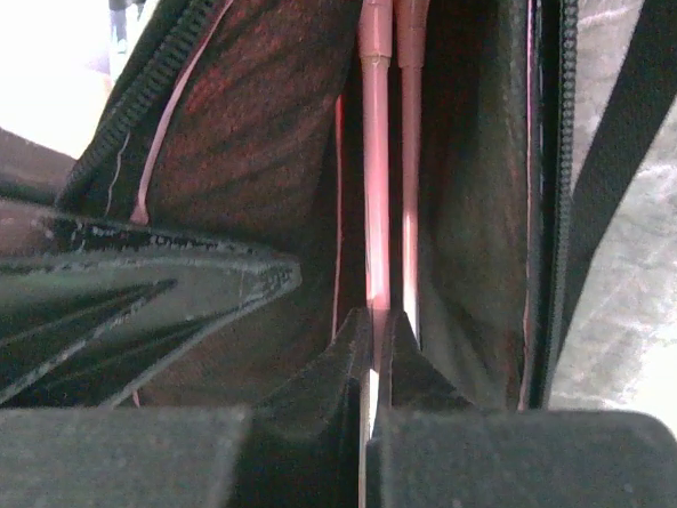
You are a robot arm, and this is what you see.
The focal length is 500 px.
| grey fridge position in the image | not found |
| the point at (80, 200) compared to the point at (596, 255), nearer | the point at (80, 200) |
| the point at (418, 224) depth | 0.145 m |
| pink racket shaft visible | yes |
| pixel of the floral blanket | not in view |
